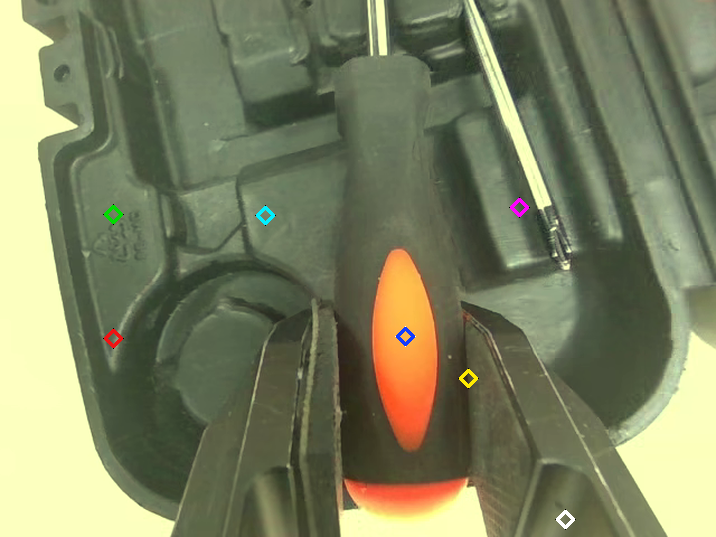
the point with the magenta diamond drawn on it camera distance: 111 millimetres
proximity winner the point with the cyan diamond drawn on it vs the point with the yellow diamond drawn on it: the point with the yellow diamond drawn on it
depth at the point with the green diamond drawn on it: 123 millimetres
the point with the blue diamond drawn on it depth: 78 millimetres
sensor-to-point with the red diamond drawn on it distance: 117 millimetres
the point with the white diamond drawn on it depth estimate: 56 millimetres
